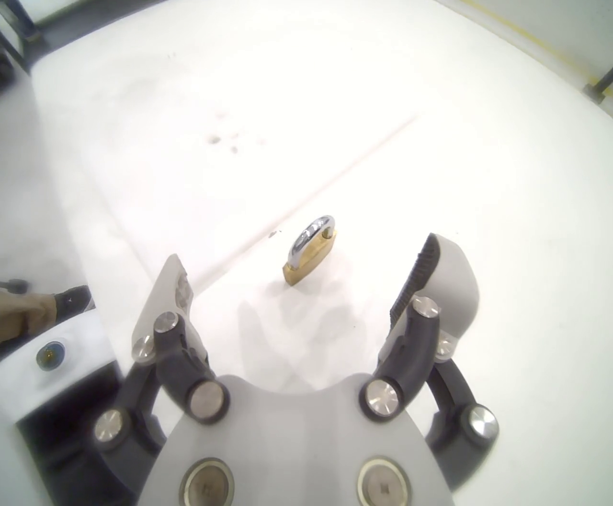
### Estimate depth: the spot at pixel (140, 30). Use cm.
About 31.0 centimetres

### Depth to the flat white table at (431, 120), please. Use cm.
About 24.4 centimetres

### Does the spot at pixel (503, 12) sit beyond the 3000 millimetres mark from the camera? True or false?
False

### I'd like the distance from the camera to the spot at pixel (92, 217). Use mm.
About 200 millimetres

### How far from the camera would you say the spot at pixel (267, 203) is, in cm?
About 20.4 centimetres

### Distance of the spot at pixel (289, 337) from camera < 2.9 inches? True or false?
False

